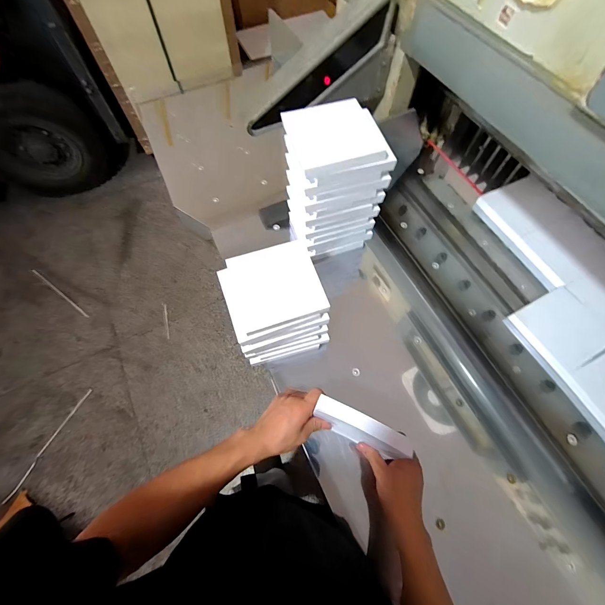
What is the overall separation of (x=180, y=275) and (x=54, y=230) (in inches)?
27.23

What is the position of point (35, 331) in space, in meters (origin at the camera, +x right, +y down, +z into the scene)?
(-1.365, 0.148, 1.520)

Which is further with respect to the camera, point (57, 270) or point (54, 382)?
point (57, 270)

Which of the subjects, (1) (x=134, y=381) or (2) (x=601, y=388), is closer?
(2) (x=601, y=388)

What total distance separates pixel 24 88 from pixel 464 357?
225.3 centimetres

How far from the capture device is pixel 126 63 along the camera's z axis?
4.944 feet

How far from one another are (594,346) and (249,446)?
2.349 feet

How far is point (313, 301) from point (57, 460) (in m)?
1.47

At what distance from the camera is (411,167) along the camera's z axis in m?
1.02

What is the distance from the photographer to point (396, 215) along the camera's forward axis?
3.668ft

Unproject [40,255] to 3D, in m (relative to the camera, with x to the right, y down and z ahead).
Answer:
(-1.445, -0.259, 1.629)

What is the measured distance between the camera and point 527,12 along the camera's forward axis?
43.0cm

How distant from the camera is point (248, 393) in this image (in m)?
1.43

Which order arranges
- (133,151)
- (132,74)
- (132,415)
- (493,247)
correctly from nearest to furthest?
(493,247) < (132,415) < (132,74) < (133,151)

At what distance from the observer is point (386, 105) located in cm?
77.6

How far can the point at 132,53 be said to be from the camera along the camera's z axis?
4.876 feet

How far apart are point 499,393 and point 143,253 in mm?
1727

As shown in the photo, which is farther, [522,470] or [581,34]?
[522,470]

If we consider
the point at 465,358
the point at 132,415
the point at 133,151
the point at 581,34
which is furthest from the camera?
the point at 133,151

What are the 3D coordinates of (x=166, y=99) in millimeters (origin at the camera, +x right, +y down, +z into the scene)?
(-789, -1181, 1710)

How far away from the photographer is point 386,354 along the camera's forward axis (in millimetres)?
1616

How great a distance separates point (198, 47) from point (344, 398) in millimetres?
2055

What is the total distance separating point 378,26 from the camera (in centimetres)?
60.6
